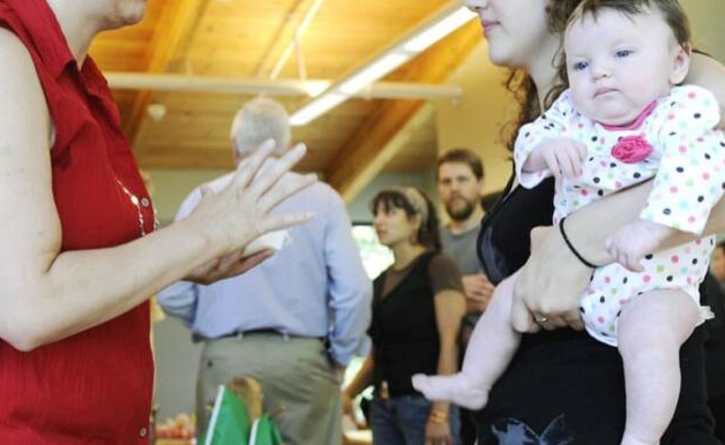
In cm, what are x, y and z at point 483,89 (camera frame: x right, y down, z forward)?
(116, -129, 1194)

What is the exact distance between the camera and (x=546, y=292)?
133 cm

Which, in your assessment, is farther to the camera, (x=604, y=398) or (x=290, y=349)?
(x=290, y=349)

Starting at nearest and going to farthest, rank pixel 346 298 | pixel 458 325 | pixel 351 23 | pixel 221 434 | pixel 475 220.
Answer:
1. pixel 221 434
2. pixel 346 298
3. pixel 458 325
4. pixel 475 220
5. pixel 351 23

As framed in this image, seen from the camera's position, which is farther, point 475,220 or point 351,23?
point 351,23

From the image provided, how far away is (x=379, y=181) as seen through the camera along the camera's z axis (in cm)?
1612

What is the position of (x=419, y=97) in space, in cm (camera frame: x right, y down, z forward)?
(56, -125, 1229)

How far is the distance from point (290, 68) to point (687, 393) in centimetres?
1137

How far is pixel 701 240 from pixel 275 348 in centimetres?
257

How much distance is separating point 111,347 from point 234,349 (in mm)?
2558

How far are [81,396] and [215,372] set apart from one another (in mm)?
2635

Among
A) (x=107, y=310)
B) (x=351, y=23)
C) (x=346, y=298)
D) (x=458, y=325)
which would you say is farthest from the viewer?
(x=351, y=23)

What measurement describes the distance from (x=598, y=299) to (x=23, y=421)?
63cm

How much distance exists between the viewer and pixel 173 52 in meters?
11.5

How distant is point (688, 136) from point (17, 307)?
70 cm

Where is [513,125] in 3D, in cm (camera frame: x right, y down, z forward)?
(21, -14, 175)

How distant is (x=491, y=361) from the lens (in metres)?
1.43

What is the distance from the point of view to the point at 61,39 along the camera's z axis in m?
1.35

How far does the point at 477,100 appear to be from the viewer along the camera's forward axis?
12.1 metres

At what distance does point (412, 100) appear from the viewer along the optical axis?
44.4 ft

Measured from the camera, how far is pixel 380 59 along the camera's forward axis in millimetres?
9496

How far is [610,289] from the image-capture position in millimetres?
1344

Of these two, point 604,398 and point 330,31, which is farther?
point 330,31
